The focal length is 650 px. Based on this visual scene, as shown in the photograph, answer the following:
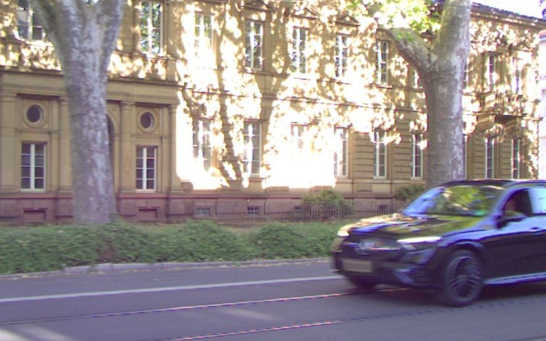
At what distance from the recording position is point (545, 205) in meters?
10.6

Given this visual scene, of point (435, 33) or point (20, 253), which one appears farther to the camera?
point (435, 33)

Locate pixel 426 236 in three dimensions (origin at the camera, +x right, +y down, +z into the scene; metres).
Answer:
(2.04, 0.88, 9.38)

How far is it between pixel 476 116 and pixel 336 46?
9.20 m

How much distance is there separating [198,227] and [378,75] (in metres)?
21.4

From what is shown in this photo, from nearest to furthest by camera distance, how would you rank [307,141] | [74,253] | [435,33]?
[74,253] < [435,33] < [307,141]

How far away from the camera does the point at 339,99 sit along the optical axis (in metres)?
30.9

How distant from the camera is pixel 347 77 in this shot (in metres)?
31.4

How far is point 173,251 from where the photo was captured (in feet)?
40.0

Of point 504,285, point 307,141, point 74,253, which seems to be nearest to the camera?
point 504,285

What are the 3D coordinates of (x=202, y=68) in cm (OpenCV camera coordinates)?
(-291, -400, 2639)

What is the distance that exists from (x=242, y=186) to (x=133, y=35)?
770cm

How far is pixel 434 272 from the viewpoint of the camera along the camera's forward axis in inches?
378

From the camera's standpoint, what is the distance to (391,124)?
32934mm

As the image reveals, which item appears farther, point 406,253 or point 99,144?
point 99,144

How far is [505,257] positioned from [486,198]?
2.08 m

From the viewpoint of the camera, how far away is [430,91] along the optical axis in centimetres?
1811

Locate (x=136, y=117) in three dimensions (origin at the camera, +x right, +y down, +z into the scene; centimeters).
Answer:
(-515, -194, 2393)

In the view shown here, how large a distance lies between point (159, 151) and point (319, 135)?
853 cm

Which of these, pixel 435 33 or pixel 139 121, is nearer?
pixel 435 33

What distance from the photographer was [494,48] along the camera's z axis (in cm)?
3722

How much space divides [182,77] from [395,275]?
1579 centimetres

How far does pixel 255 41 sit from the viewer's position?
28764 millimetres
